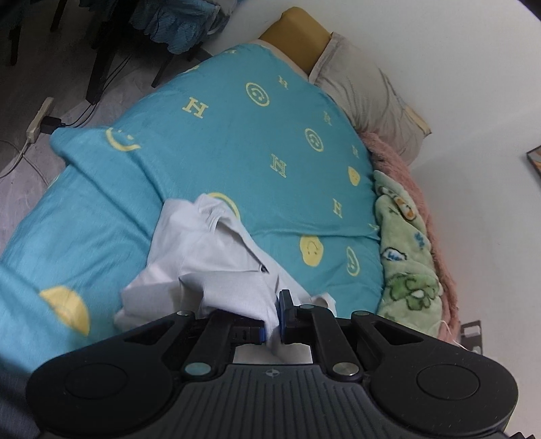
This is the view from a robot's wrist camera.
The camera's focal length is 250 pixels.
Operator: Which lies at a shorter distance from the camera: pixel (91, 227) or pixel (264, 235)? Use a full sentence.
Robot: Of pixel (91, 227) and pixel (264, 235), the lower depth value goes to pixel (91, 227).
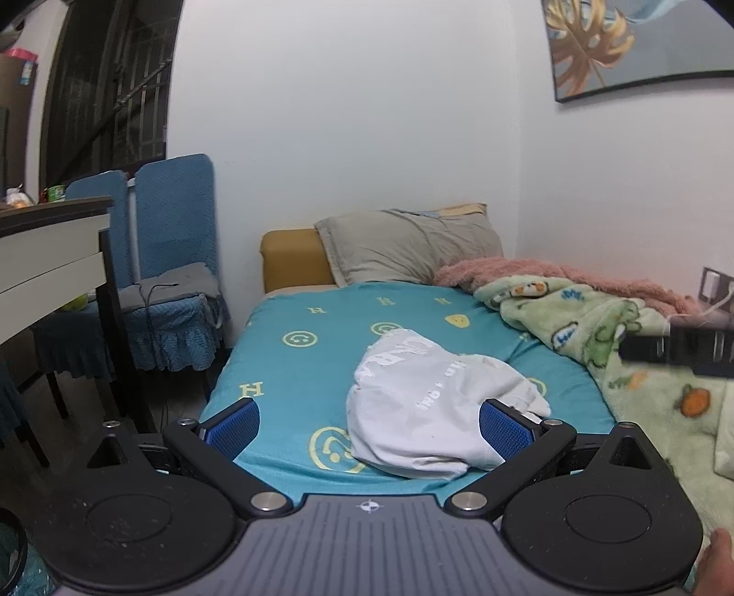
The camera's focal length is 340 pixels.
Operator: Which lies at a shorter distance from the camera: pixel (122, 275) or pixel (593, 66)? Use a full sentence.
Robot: Of pixel (122, 275) and pixel (593, 66), the lower depth value goes to pixel (593, 66).
